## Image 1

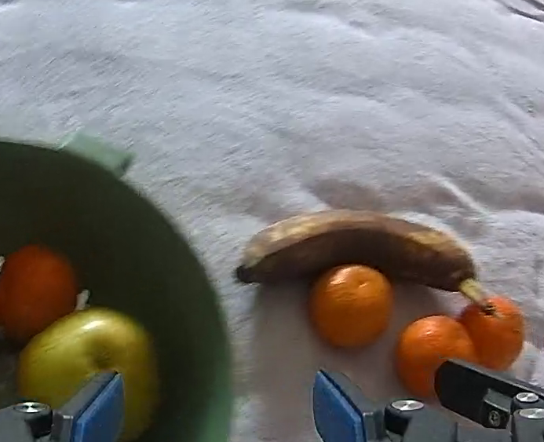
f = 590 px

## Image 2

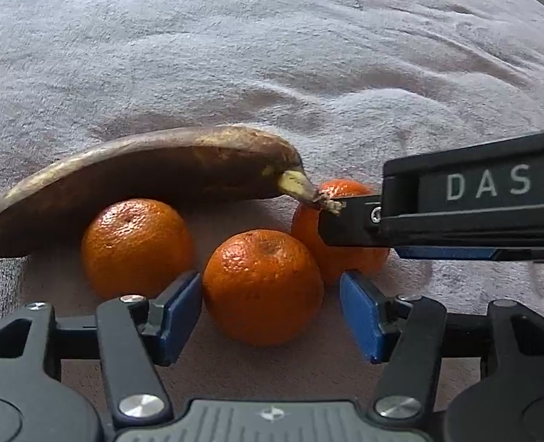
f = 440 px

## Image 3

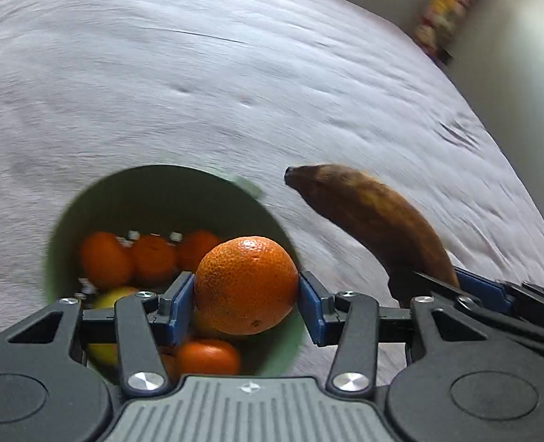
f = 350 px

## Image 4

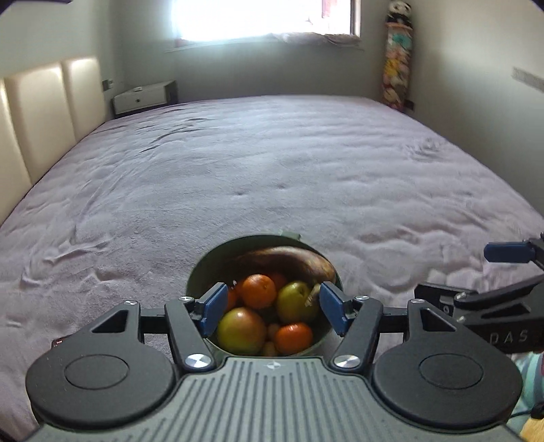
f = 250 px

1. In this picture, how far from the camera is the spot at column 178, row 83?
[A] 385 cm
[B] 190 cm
[B] 190 cm
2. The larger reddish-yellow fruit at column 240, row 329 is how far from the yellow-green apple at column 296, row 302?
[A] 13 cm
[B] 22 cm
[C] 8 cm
[C] 8 cm
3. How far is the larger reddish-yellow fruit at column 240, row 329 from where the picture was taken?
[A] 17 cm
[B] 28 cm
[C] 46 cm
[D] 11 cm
[B] 28 cm
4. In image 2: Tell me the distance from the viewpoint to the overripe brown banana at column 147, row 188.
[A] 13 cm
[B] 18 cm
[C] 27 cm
[B] 18 cm
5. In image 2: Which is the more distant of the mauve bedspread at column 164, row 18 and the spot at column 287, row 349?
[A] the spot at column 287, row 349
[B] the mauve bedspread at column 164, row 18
[B] the mauve bedspread at column 164, row 18
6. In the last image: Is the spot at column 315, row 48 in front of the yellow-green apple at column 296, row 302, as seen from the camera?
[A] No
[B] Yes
[A] No
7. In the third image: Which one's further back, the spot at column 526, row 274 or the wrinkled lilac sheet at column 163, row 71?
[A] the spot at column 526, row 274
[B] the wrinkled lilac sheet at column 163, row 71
[A] the spot at column 526, row 274
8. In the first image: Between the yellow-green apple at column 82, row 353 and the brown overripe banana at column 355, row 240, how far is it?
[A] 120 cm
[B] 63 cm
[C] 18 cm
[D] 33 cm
[C] 18 cm
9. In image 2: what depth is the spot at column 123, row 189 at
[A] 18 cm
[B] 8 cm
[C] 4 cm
[A] 18 cm
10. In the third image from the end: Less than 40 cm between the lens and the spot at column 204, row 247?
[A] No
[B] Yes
[B] Yes
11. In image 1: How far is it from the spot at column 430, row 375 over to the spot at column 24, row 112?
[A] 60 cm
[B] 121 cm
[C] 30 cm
[C] 30 cm
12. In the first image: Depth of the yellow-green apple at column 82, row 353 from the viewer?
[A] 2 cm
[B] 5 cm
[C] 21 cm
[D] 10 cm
[C] 21 cm
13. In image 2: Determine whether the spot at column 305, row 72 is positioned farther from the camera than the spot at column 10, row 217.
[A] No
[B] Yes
[B] Yes
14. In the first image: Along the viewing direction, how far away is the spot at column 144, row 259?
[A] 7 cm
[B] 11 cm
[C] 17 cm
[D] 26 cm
[D] 26 cm
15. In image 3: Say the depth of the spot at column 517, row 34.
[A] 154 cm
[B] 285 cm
[A] 154 cm
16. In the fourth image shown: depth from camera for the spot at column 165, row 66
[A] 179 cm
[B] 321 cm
[A] 179 cm
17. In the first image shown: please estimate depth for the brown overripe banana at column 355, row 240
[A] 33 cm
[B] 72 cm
[A] 33 cm
